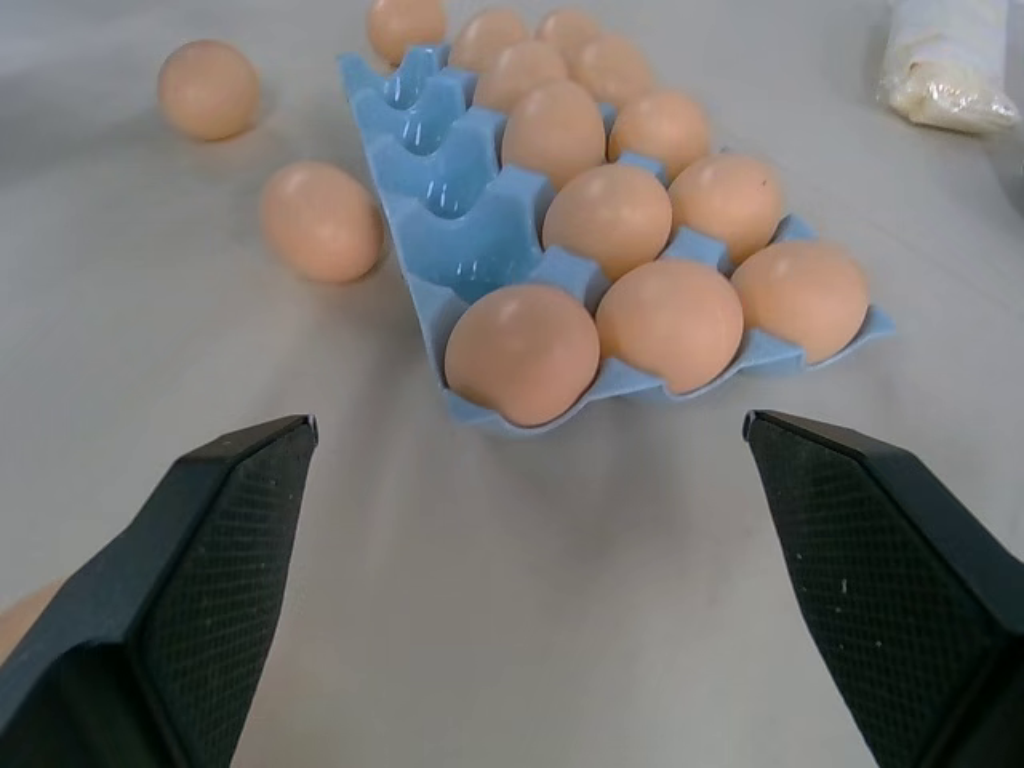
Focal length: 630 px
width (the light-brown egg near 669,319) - 4.2 cm.
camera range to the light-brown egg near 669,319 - 18.3 cm.
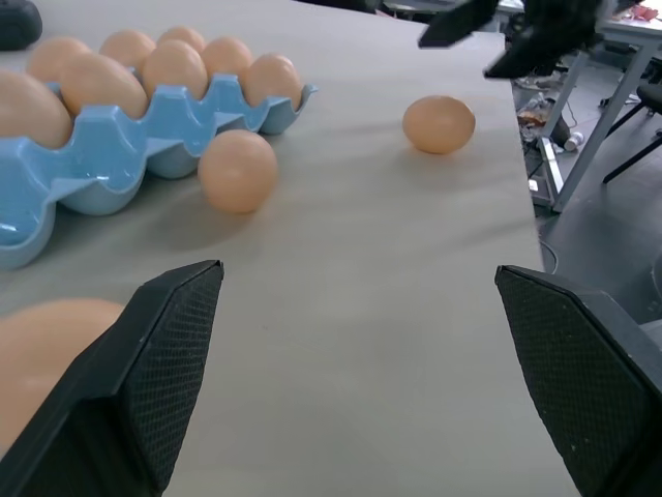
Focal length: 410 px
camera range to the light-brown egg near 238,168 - 19.7 cm.
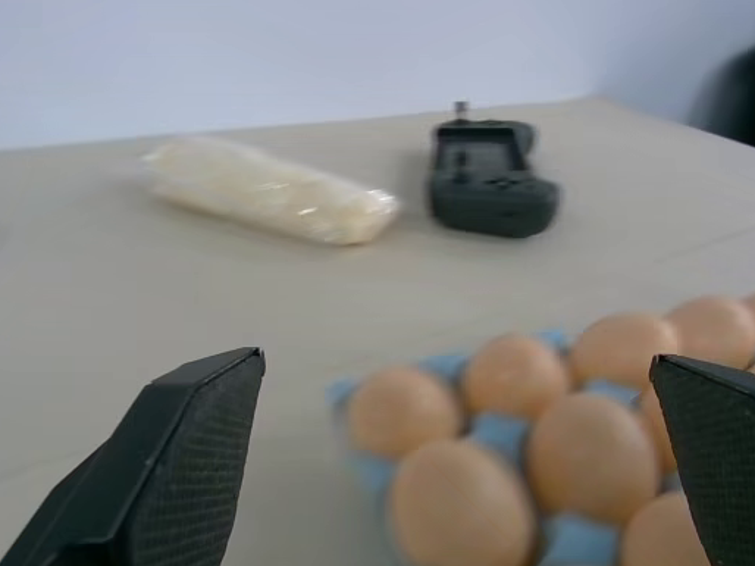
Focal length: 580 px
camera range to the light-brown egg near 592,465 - 16.7 cm.
